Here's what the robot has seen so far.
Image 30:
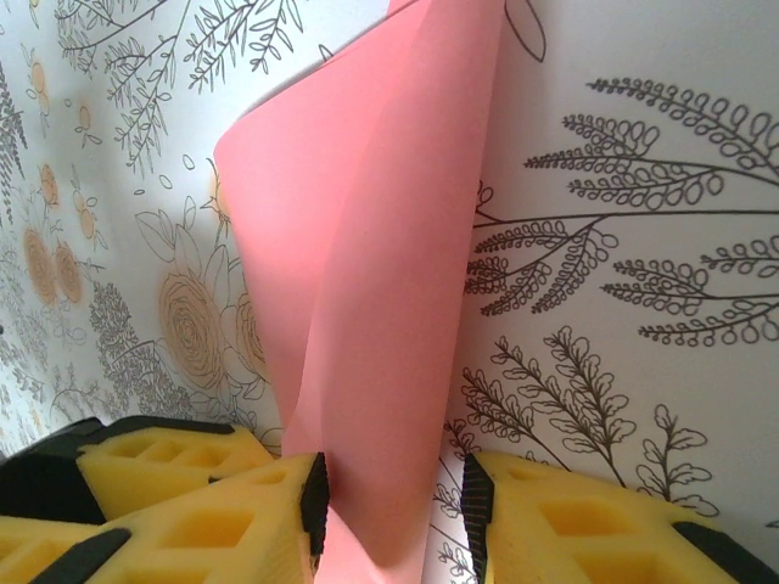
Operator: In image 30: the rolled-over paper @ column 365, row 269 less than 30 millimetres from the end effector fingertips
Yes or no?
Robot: No
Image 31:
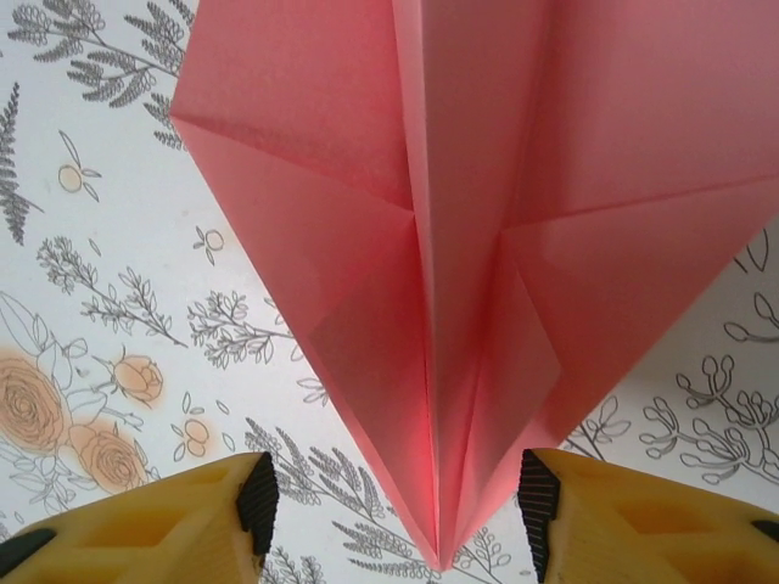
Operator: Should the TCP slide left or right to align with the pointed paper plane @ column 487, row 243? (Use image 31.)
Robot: Right!
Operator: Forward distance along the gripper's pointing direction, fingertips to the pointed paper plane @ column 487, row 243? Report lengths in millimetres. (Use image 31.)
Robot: The pointed paper plane @ column 487, row 243 is 17 millimetres ahead.
